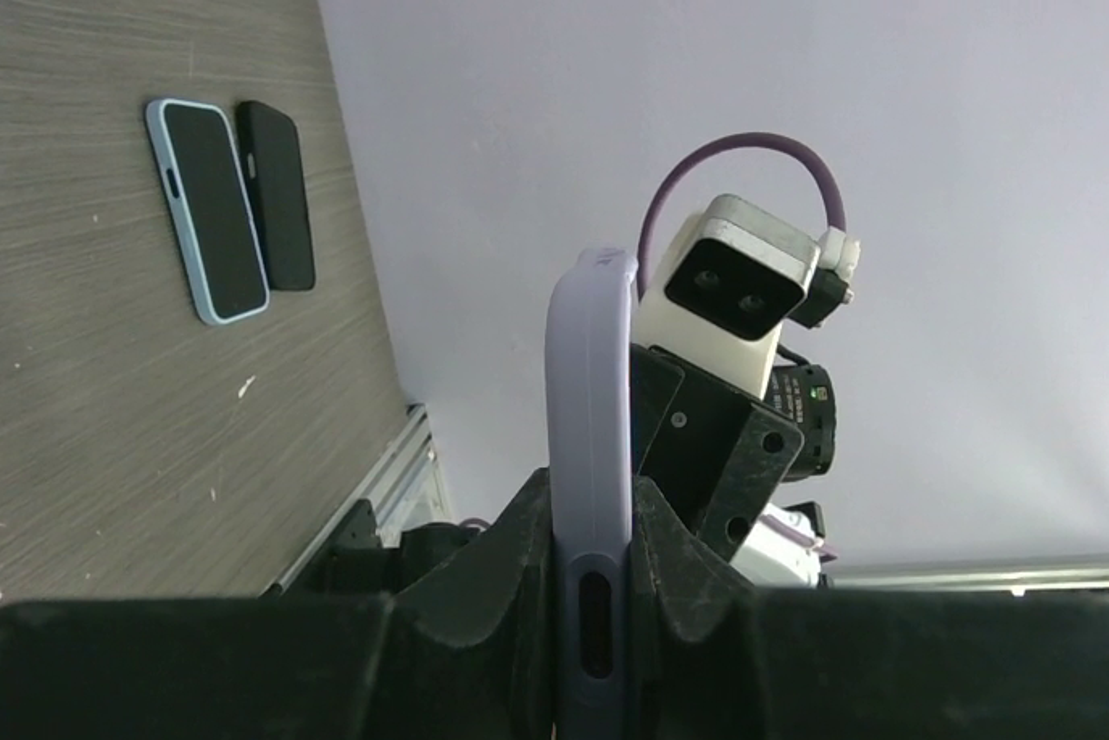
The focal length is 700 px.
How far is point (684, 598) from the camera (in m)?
0.074
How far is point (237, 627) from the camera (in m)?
0.033
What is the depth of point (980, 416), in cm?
84.7
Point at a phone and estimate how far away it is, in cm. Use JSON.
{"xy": [189, 124], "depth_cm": 47.6}
